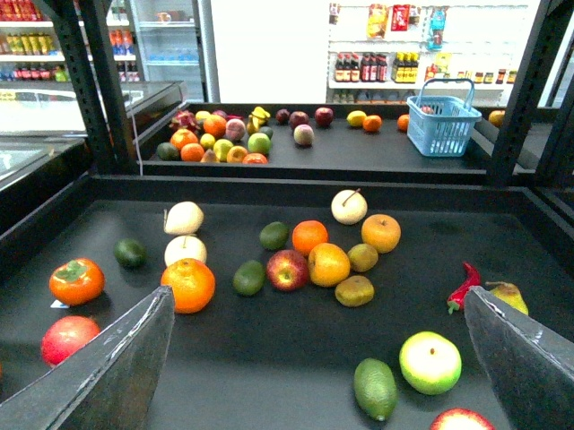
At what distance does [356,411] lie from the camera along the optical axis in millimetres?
488

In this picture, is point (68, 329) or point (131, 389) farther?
point (68, 329)

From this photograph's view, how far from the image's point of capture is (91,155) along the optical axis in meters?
1.104

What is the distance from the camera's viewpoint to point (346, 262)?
70.0 cm

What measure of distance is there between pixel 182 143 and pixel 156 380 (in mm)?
1260

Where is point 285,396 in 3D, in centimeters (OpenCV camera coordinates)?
(-0.2, 25.8, 51.7)

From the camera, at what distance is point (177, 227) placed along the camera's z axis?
32.65 inches

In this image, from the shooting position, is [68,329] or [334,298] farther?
[334,298]

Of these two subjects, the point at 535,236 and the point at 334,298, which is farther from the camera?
the point at 535,236

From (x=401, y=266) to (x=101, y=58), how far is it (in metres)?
0.901

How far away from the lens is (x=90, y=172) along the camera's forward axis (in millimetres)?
1069

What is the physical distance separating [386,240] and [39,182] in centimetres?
86.7

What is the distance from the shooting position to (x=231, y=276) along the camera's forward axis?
740 mm

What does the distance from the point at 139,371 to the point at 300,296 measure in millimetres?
621

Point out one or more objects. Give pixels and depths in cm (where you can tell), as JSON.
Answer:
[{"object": "red apple", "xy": [287, 270], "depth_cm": 69.0}, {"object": "blue basket", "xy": [439, 125]}, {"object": "orange", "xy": [309, 236], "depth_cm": 76.8}, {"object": "likeliest lemon", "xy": [329, 263], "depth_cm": 68.6}]

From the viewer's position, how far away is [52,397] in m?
0.062

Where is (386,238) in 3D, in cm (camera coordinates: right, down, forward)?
(21.6, 4.2, 78.1)

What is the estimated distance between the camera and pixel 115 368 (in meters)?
0.072
